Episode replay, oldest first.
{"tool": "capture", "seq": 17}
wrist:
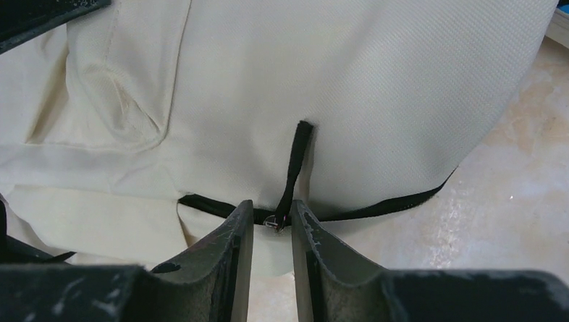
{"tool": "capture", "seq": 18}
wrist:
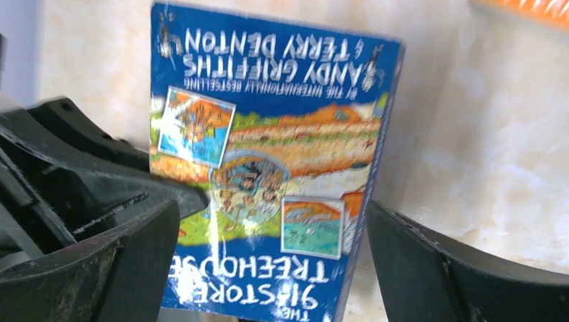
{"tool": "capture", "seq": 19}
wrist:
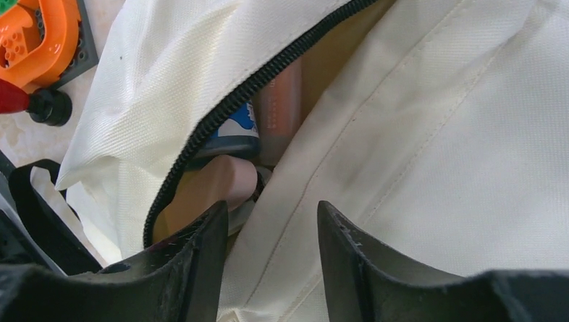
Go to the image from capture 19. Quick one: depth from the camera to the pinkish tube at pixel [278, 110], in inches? The camera is 6.8 inches from the pinkish tube at pixel [278, 110].
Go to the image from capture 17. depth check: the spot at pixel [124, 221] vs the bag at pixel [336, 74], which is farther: Farther: the spot at pixel [124, 221]
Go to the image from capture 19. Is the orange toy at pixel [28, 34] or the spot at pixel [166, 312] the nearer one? I'd say the spot at pixel [166, 312].
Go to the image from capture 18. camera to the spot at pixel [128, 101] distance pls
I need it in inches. That's 17.9 inches.
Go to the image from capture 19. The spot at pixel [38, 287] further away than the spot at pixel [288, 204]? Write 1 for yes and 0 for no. 0
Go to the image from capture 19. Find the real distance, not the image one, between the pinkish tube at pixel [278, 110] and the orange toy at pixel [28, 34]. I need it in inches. Best guess: 13.7 inches.
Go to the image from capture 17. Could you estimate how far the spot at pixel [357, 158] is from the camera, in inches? About 5.8 inches.
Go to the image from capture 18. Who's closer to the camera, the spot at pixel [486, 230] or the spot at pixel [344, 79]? The spot at pixel [344, 79] sits closer.
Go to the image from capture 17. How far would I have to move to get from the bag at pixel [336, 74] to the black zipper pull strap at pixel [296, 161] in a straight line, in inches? roughly 1.8 inches
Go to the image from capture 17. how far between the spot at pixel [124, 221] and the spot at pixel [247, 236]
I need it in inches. Straight line: 5.4 inches.
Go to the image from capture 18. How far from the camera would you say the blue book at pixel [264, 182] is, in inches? It's roughly 7.3 inches from the lens.
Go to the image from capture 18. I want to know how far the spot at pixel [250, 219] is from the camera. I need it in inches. Around 7.6 inches.
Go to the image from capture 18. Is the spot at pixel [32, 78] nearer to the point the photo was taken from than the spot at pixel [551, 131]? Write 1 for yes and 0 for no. 0
